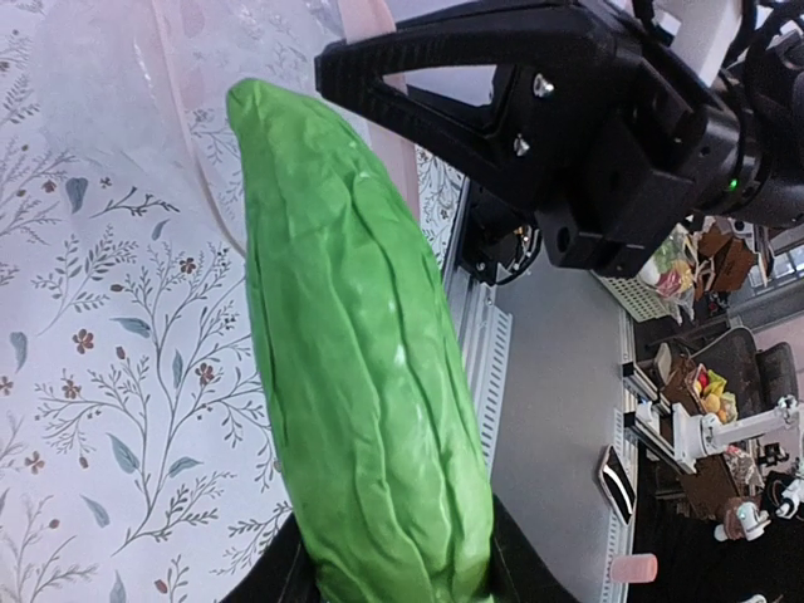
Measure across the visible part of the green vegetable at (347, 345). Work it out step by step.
Physical size ~ 3.5 cm
Opposite edges: (256, 365), (452, 323)
Apparent size = sqrt((452 - 256)**2 + (365 - 323)**2) = 200 px
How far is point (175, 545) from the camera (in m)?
0.236
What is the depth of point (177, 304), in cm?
30.2
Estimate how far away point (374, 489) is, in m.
0.062
